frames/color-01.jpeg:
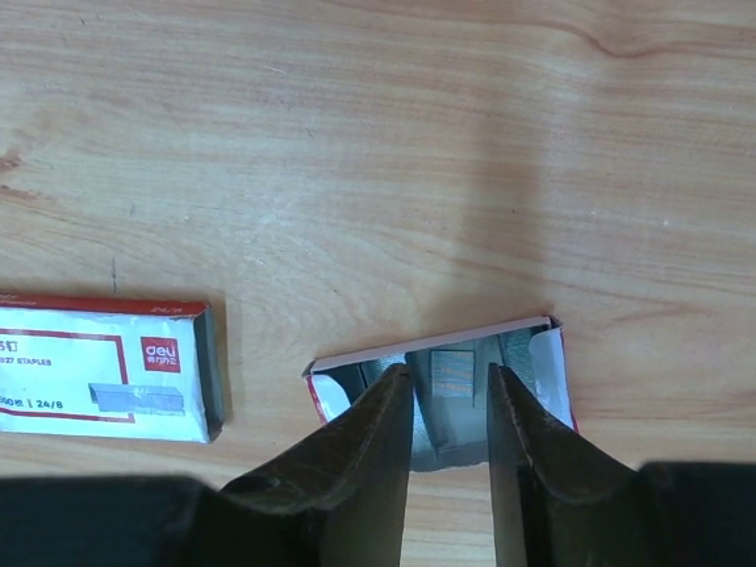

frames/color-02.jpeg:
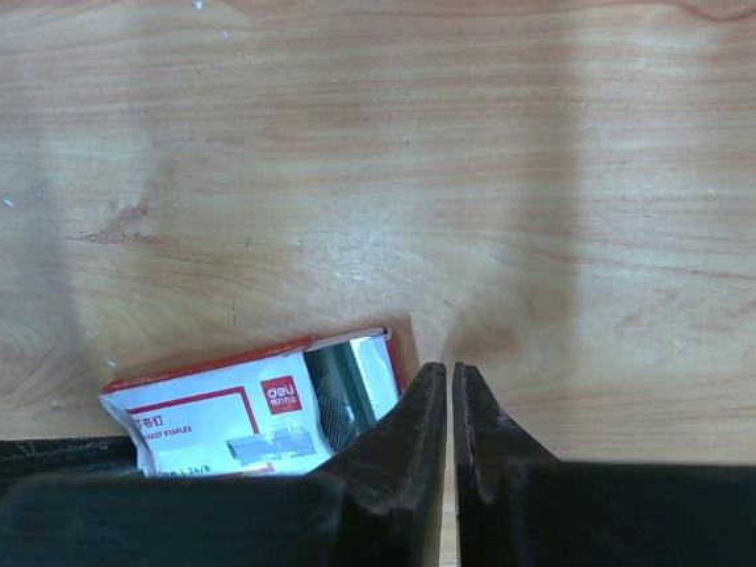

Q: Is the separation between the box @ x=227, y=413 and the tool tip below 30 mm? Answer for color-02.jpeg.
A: nope
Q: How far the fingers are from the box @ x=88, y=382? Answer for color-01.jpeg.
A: roughly 93 mm
